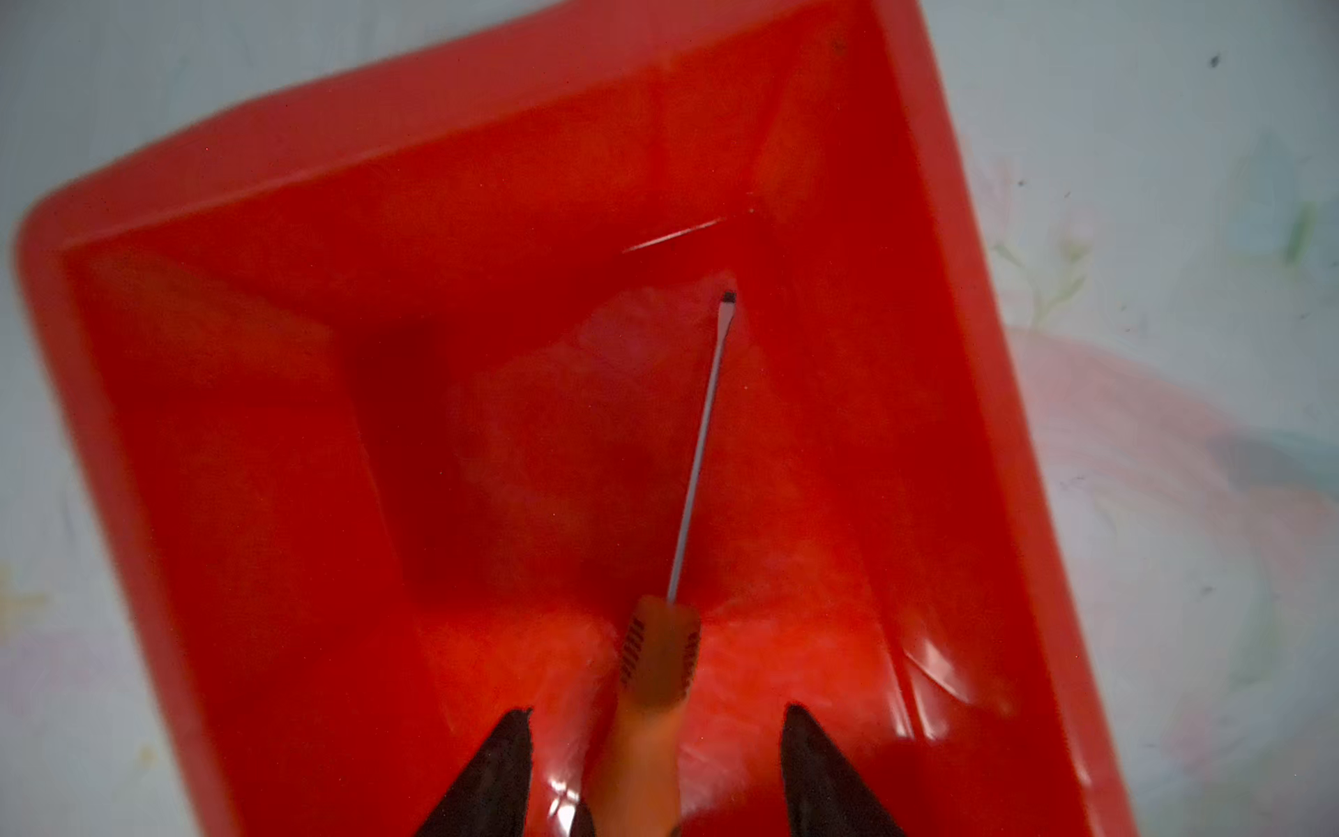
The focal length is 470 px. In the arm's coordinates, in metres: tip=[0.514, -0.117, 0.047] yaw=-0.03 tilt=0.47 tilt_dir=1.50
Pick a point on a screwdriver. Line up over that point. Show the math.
Screwdriver: pixel (657, 649)
Going straight down, the gripper lands at: (649, 684)
Gap right in the picture ~ 0.002 m
Gap up in the picture ~ 0.007 m
Picture right, in the arm's axes = (cos(yaw), sin(yaw)) = (cos(-0.03), sin(-0.03)) = (1.000, -0.030)
Picture up, in the arm's axes = (-sin(yaw), cos(yaw)) = (0.030, 1.000)
Move = gap right * picture right + gap up * picture up = 0.002 * (1.000, -0.030) + 0.007 * (0.030, 1.000) = (0.002, 0.007) m
Target = tip + move = (0.514, -0.117) + (0.002, 0.007) = (0.516, -0.110) m
Distance to move = sqrt(0.002**2 + 0.007**2) = 0.007 m
Lined up before moving (within 0.02 m)? 0.007 < 0.02, so yes
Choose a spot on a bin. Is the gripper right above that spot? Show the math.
Bin: pixel (508, 182)
Going straight down, the gripper lands at: (649, 684)
Gap right in the picture ~ -0.026 m
Gap up in the picture ~ 0.096 m
Picture right, in the arm's axes = (cos(yaw), sin(yaw)) = (cos(-0.03), sin(-0.03)) = (1.000, -0.030)
Picture up, in the arm's axes = (-sin(yaw), cos(yaw)) = (0.030, 1.000)
Move = gap right * picture right + gap up * picture up = -0.026 * (1.000, -0.030) + 0.096 * (0.030, 1.000) = (-0.023, 0.097) m
Target = tip + move = (0.514, -0.117) + (-0.023, 0.097) = (0.491, -0.020) m
Distance to move = sqrt((-0.023)**2 + 0.097**2) = 0.100 m
Lined up (within 0.02 m)? 0.100 >= 0.02, so no
